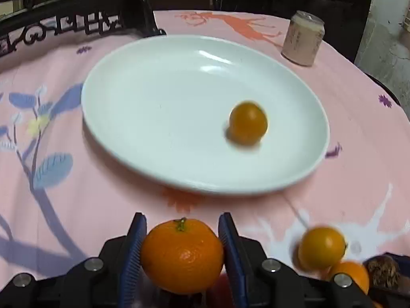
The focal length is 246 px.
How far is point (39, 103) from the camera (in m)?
0.252
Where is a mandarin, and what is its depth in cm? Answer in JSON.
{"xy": [181, 255], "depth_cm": 9.6}
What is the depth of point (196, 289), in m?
0.096
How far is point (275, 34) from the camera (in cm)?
46.9
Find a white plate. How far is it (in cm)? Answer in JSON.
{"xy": [141, 111], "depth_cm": 24.8}
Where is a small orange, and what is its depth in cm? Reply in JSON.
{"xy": [248, 123], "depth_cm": 21.2}
